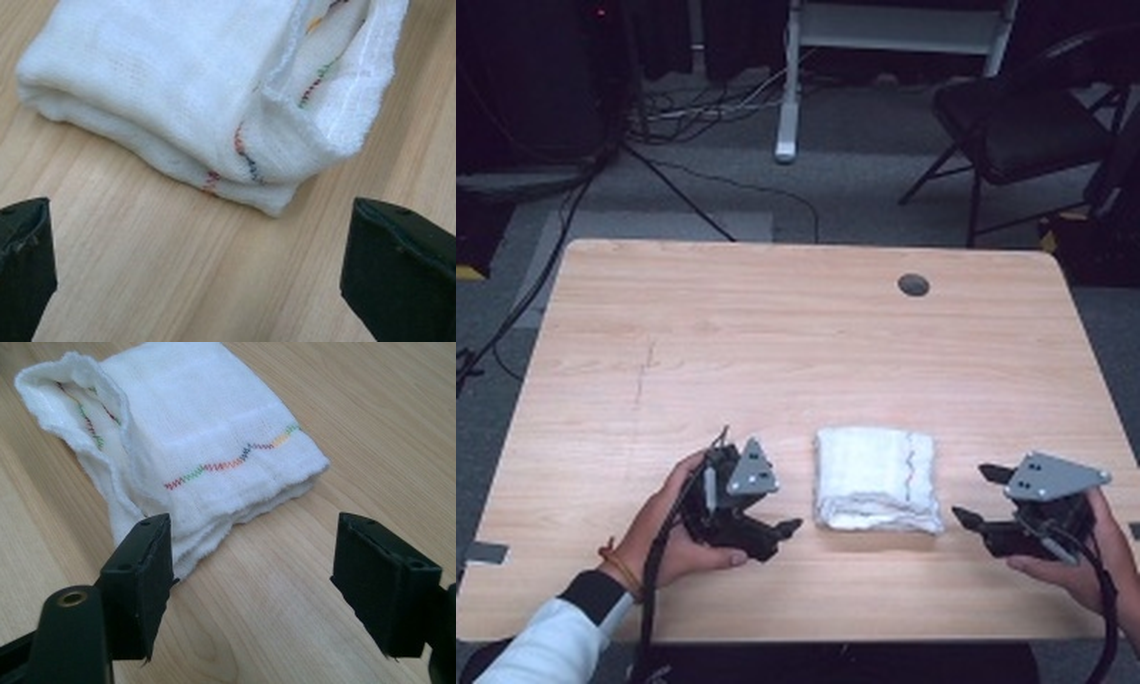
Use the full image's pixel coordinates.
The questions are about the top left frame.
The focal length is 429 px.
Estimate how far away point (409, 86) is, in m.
0.184
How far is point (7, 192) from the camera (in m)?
0.171
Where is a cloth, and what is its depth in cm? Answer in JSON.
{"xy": [216, 90], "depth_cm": 15.0}
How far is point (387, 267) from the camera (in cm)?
8.6
